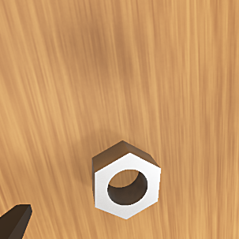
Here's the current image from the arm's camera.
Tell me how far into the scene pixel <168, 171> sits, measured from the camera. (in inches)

6.4 in

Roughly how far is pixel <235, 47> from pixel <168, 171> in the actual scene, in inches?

3.6 in

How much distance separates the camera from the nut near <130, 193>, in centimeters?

15.1 cm

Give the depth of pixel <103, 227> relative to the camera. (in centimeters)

16.6 cm

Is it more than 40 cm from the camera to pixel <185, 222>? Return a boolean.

false

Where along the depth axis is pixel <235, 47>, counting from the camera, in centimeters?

14.8 cm

